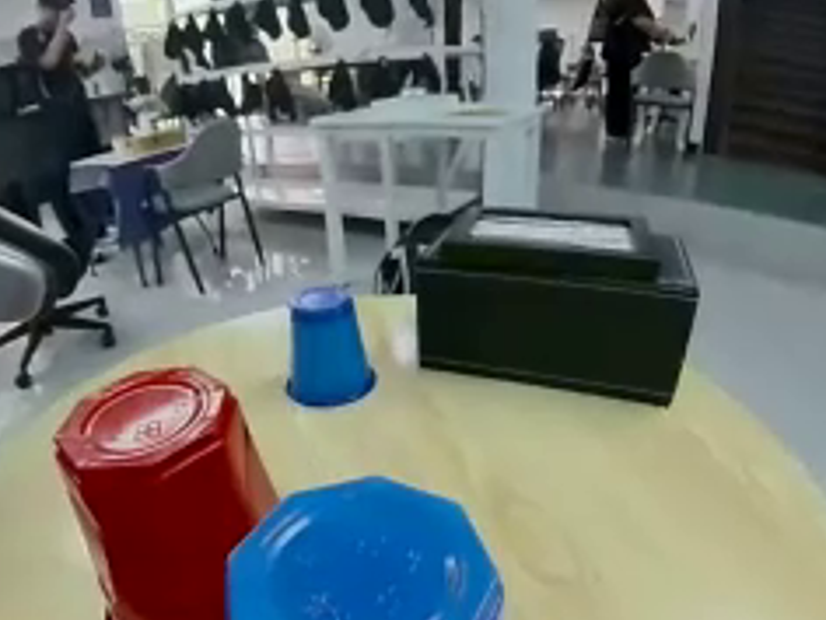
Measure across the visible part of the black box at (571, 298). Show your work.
Real size ~ 20.2 cm
Edge pixels: (415, 274), (692, 318)
Size in the image = sqrt((692 - 415)**2 + (318 - 274)**2) = 280 px
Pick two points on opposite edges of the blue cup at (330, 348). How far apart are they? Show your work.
Real size ~ 8.8 cm
Edge pixels: (330, 288), (330, 404)
Size in the image = 404 - 288 = 116 px
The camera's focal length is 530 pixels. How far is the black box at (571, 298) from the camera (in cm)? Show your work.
Depth = focal length * real size / size in the image = 530 * 20.2 / 280 = 38.2 cm
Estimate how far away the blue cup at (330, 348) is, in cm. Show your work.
Depth = focal length * real size / size in the image = 530 * 8.8 / 116 = 40.2 cm
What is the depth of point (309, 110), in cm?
286.6
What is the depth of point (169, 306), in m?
2.447
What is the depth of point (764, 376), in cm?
165.3
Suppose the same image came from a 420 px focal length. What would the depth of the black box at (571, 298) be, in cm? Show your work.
Depth = focal length * real size / size in the image = 420 * 20.2 / 280 = 30.3 cm
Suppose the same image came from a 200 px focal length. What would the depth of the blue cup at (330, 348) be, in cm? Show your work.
Depth = focal length * real size / size in the image = 200 * 8.8 / 116 = 15.2 cm
